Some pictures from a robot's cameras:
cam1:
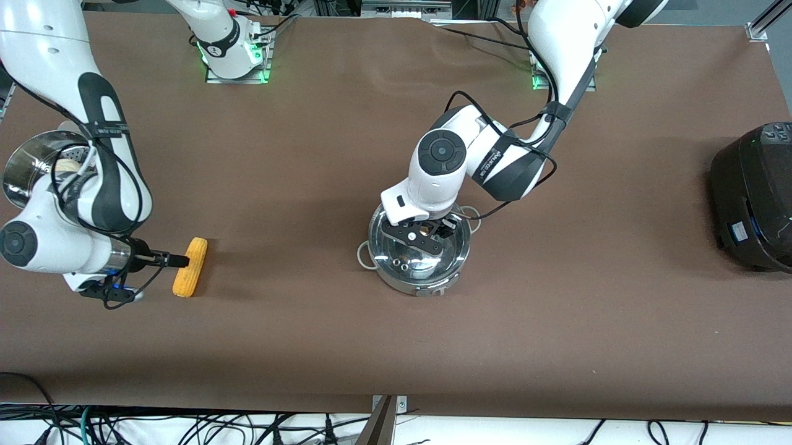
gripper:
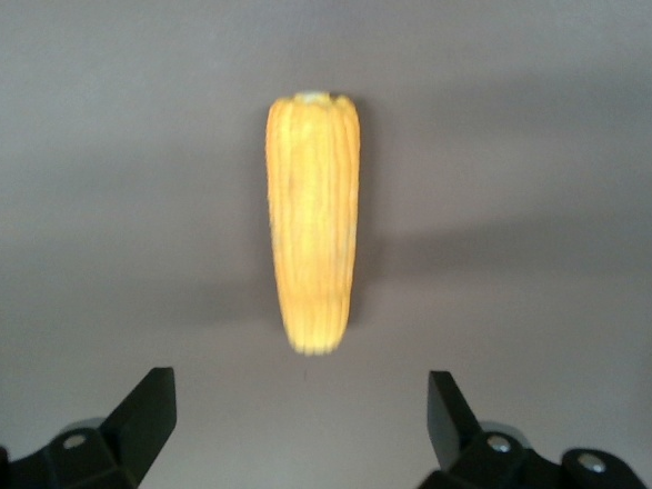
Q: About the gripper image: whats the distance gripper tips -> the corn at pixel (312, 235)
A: It's 84 millimeters.
